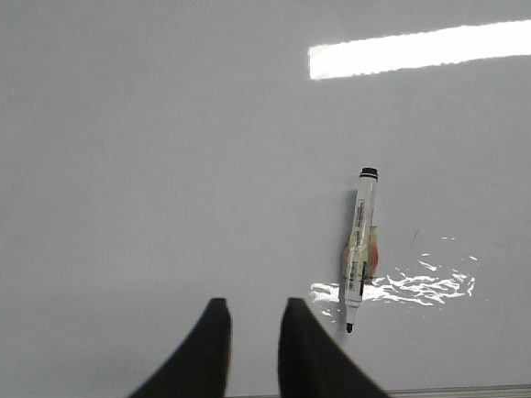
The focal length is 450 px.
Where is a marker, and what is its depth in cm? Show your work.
Position in the image: (357, 249)
Opposite edges: (348, 332), (366, 168)
Size in pixels = √((366 - 348)² + (332 - 168)²) = 165 px
Actual size ≈ 13.6 cm
Depth = focal length × actual size / size in pixels = 450 × 13.6 / 165 = 37.1 cm
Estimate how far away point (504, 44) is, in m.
0.430
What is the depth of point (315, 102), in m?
0.425
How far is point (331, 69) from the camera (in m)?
0.432
